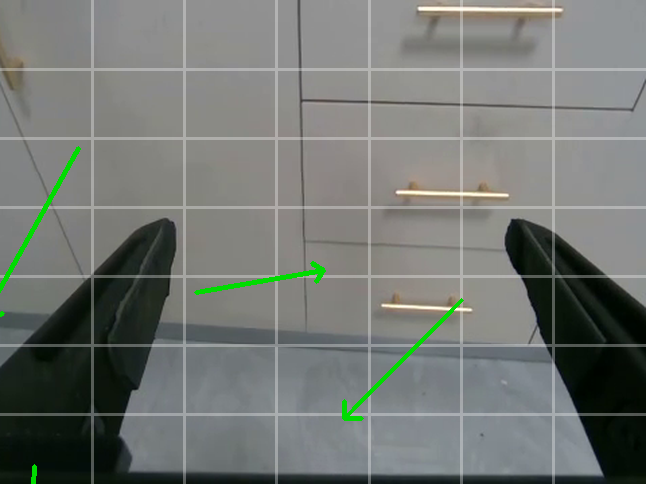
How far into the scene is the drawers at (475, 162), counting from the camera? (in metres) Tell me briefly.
0.587 m.
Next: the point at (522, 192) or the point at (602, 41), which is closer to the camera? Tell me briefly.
The point at (602, 41).
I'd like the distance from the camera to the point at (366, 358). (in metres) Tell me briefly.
Around 0.881 m.
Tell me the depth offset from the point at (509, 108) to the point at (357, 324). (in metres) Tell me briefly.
I'd say 0.237 m.
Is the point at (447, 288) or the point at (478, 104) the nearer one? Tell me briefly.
The point at (478, 104) is closest.
